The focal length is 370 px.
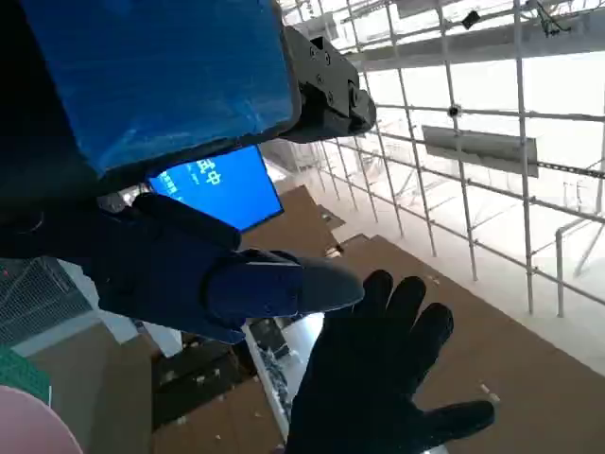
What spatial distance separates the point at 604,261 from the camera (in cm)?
261.8

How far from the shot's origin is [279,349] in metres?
3.001

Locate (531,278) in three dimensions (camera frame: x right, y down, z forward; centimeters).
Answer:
(189.8, 40.5, 302.7)

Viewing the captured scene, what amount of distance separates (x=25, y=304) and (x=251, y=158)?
2.819 ft

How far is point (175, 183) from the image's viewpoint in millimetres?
1232

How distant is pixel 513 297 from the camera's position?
118.93 inches

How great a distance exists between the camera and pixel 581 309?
2.663 m

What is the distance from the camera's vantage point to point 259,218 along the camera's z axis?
4.503 ft

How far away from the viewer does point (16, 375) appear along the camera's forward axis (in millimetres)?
453

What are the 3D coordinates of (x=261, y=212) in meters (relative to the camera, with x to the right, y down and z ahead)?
(-0.147, -0.063, 1.368)

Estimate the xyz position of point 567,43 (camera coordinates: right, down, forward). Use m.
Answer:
(1.421, -0.989, 1.959)

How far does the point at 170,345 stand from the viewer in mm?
1103

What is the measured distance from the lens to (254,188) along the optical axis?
52.37 inches
